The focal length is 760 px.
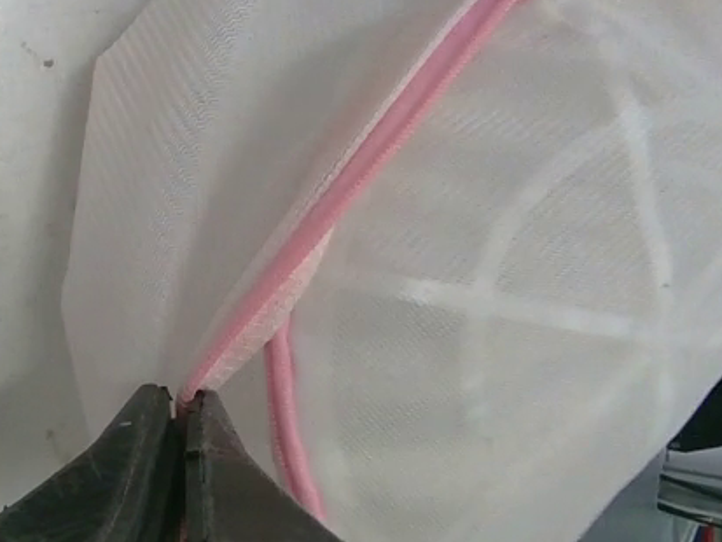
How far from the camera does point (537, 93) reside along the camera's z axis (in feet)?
0.51

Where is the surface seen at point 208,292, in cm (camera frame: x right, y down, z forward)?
(-3.3, 0.5, 16.1)

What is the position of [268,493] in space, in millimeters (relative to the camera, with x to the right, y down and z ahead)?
(-11, 27, 89)

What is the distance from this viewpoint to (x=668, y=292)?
169mm

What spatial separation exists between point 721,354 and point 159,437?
13.1 centimetres

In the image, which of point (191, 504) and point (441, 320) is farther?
point (441, 320)

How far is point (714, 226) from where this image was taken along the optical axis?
172 millimetres

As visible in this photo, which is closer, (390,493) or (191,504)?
(191,504)

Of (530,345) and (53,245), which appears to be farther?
(53,245)

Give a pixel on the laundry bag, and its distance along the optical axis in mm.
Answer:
[520,238], 155 mm

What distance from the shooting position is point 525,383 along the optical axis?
0.16 m

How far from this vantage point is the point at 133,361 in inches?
6.24

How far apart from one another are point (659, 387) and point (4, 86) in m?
0.16

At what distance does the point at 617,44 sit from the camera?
0.518 feet

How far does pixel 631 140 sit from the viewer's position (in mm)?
160

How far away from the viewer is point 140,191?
0.16m

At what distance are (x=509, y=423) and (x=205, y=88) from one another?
0.10 metres

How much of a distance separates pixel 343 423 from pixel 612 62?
0.09 m
